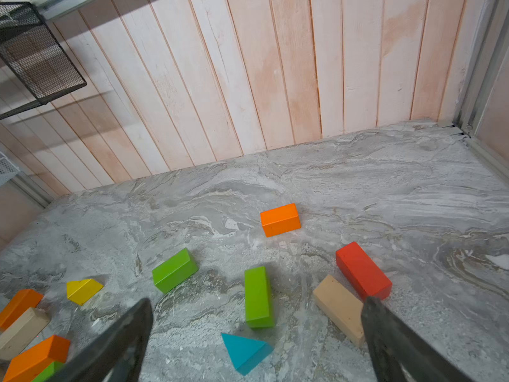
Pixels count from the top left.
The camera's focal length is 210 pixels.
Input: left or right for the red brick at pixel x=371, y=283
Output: right
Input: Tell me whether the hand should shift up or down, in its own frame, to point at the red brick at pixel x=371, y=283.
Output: down
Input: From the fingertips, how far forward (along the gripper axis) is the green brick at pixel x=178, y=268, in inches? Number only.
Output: 7.1
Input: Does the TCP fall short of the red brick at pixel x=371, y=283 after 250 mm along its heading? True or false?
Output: false
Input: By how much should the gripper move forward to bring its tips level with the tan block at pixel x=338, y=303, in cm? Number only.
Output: 9.2
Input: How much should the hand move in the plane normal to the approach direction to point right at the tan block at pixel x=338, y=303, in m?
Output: 0.084 right and 0.118 down
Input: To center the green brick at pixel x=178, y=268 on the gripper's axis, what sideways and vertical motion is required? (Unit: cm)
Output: 12.6 left and 16.4 down
